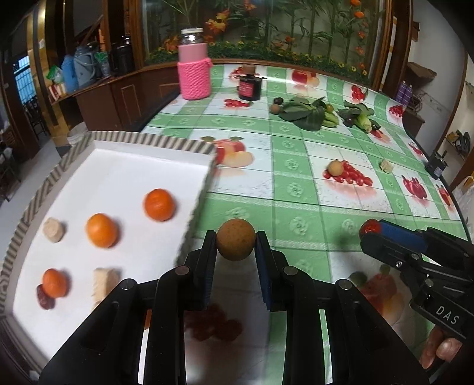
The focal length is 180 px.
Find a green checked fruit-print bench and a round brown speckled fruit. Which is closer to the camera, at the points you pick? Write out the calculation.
Green checked fruit-print bench: at (296, 166), depth ≈ 24.8 cm
Round brown speckled fruit: at (235, 240), depth ≈ 10.7 cm
Compare the depths: 10.7 < 24.8
Closer: round brown speckled fruit
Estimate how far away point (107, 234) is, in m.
0.138
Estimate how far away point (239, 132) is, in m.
0.300
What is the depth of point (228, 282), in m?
0.145
